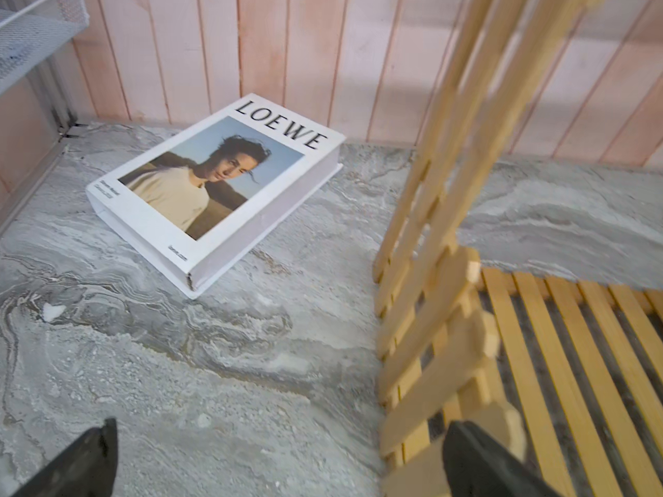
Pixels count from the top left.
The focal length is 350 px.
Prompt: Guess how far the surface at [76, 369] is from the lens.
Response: About 26.9 cm.

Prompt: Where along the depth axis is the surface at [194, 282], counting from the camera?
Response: About 32.0 cm.

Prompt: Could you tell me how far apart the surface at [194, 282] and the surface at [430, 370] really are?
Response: About 22.1 cm.

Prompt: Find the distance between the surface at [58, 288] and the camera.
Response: About 30.9 cm.

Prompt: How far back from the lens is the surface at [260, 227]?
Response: About 37.7 cm.

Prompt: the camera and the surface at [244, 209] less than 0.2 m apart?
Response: No.

